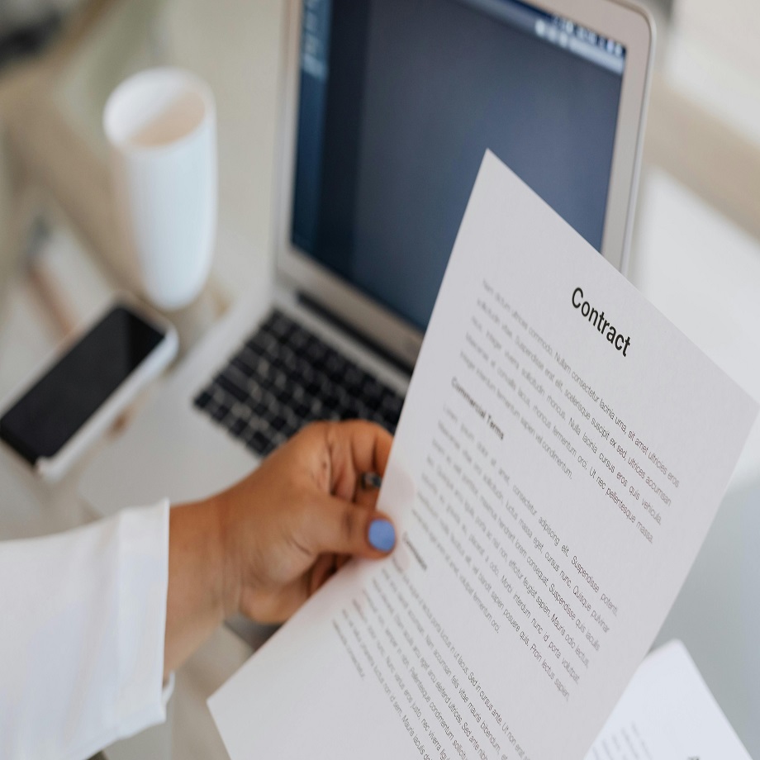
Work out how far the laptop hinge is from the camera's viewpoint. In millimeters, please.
Around 944 millimetres
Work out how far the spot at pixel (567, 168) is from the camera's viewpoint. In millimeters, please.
Around 770 millimetres
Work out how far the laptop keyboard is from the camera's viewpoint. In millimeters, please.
Around 921 millimetres
